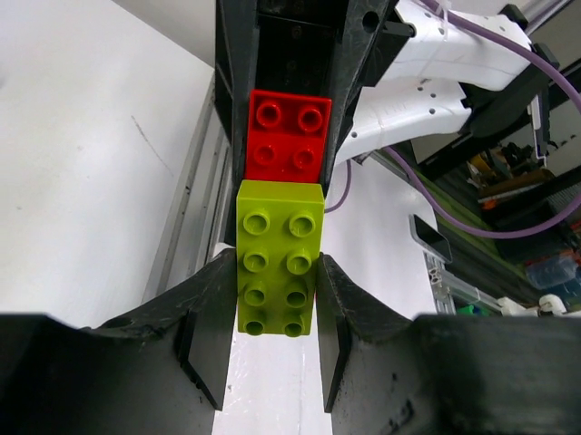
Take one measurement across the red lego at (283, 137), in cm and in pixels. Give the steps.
Actual size ≈ 3.2 cm
Endpoints: (248, 134), (325, 141)
Size in pixels = √((325 - 248)² + (141 - 134)²) = 77 px
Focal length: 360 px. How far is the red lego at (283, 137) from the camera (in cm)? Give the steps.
Depth = focal length · actual size / size in pixels = 360 · 3.2 / 77 = 15.0 cm
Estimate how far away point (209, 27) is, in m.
0.632
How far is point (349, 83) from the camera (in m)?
0.160
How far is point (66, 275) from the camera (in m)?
0.336
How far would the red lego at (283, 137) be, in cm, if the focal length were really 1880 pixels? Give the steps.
Depth = focal length · actual size / size in pixels = 1880 · 3.2 / 77 = 78.1 cm
